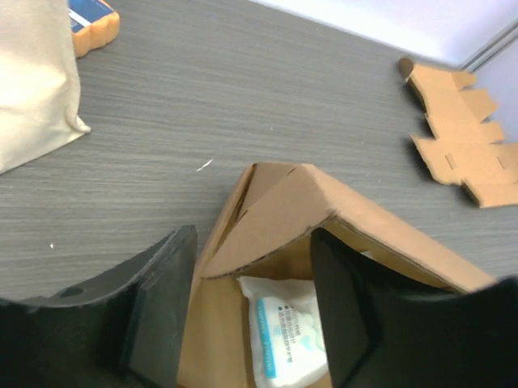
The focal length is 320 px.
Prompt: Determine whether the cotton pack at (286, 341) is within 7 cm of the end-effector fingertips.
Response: nope

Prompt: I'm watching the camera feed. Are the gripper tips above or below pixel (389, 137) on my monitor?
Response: below

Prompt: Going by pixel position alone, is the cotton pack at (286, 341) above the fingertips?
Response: nope

